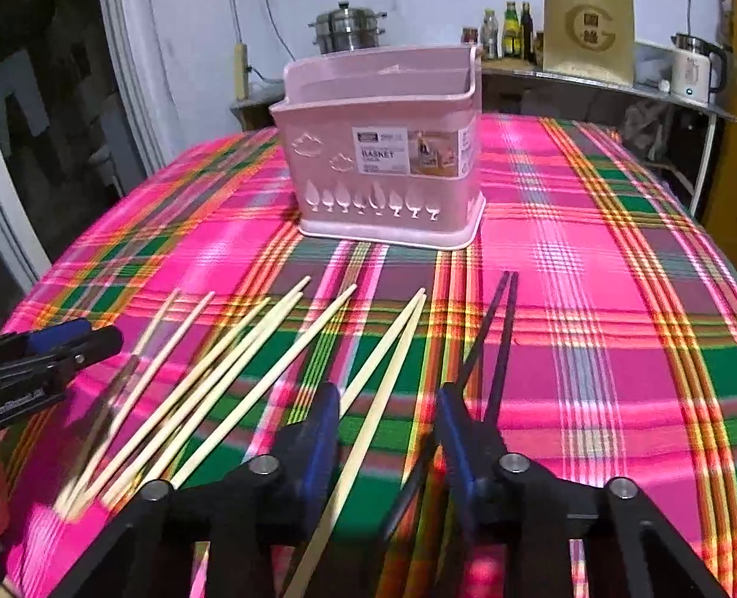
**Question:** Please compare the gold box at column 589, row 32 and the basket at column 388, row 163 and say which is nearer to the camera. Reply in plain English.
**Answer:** Pretty sure it's the basket.

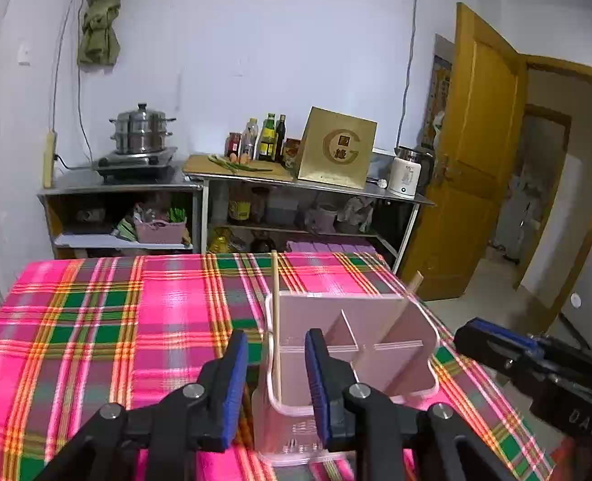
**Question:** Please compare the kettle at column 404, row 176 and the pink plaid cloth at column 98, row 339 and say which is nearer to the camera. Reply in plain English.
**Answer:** Pretty sure it's the pink plaid cloth.

